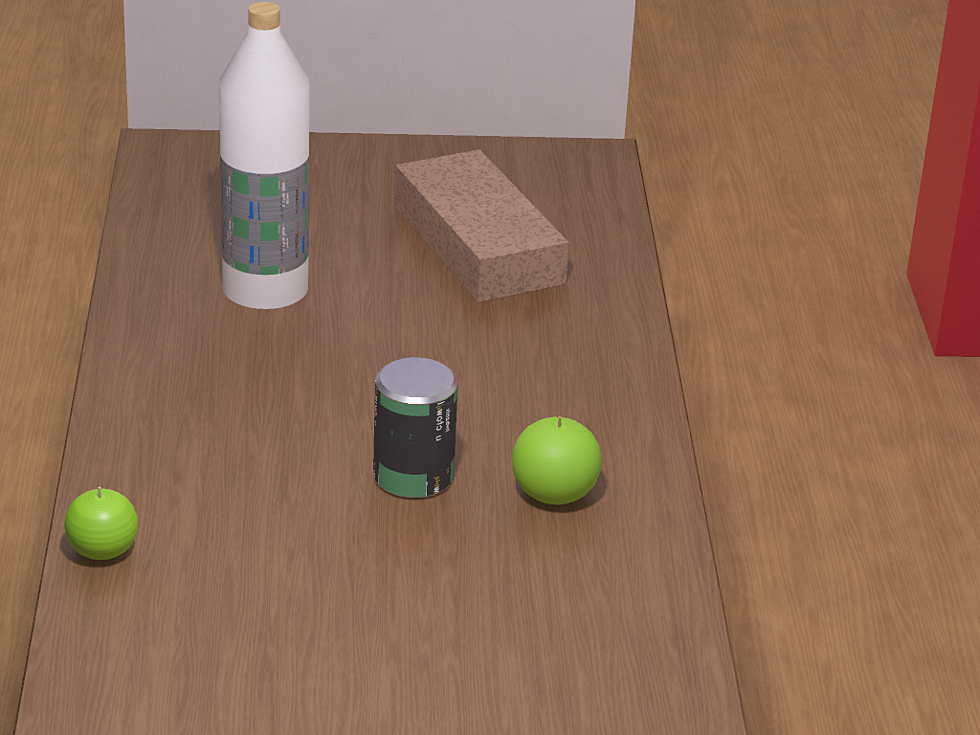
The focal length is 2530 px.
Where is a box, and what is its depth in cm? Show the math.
Location: (480, 225)
Edge pixels: (440, 259), (519, 190)
Span in the image = sqrt((519 - 440)^2 + (259 - 190)^2) = 105 px
Real span: about 11.6 cm
Distance from the camera = focal length * real span / span in the image = 2530 * 11.6 / 105 = 279.5 cm
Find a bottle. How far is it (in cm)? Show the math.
Location: (264, 167)
Edge pixels: (220, 155), (308, 155)
Span in the image = 308 - 220 = 88 px
Real span: about 8.6 cm
Distance from the camera = focal length * real span / span in the image = 2530 * 8.6 / 88 = 247.2 cm
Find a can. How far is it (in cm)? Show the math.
Location: (414, 427)
Edge pixels: (412, 498), (417, 358)
Span in the image = sqrt((417 - 412)^2 + (498 - 358)^2) = 140 px
Real span: about 12.6 cm
Distance from the camera = focal length * real span / span in the image = 2530 * 12.6 / 140 = 227.7 cm
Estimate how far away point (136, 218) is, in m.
2.700
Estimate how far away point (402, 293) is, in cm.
259.5
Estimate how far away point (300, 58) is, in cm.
304.6
